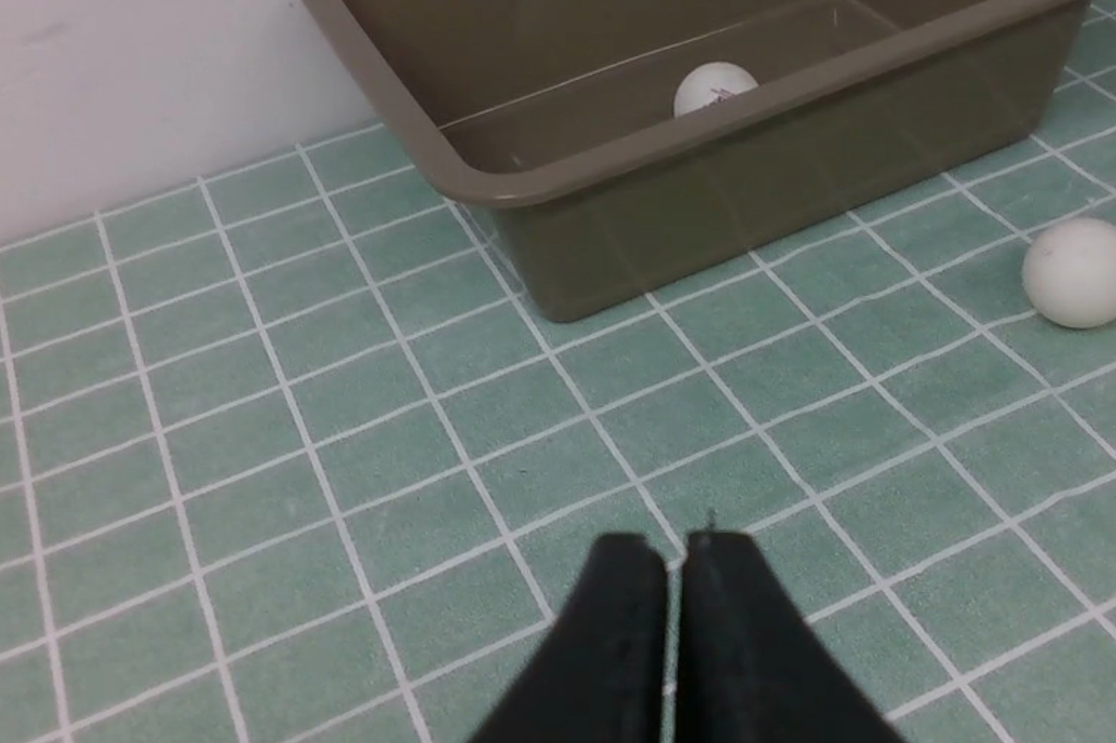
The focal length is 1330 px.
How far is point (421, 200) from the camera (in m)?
0.611
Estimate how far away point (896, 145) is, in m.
0.547
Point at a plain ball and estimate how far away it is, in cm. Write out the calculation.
Location: (1081, 261)
Edges: (1081, 218), (1081, 327)
Size in the image = 327 - 218 = 109 px
Physical size ≈ 4.0 cm
Depth = focal length * physical size / size in the image = 1330 * 4.0 / 109 = 48.8 cm
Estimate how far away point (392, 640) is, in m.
0.425
